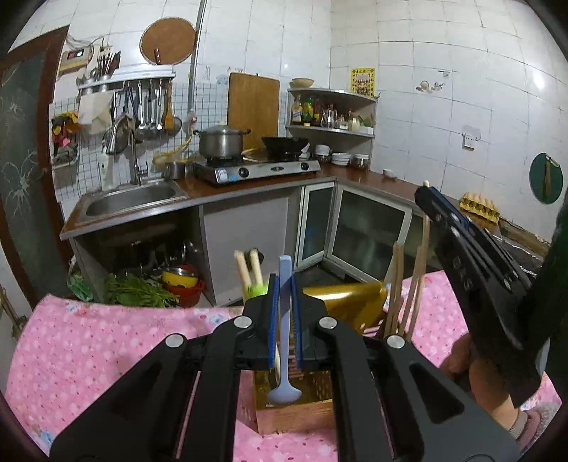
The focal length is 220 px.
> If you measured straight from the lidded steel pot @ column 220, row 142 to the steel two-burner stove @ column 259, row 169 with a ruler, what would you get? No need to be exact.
245 mm
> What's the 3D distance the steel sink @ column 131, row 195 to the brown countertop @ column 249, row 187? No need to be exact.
580 mm
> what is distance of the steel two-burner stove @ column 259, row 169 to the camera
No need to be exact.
1071 mm
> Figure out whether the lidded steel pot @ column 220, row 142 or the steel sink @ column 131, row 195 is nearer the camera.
the steel sink
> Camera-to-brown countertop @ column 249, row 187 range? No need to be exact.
1008 mm
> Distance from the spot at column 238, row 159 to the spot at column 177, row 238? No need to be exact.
602 mm
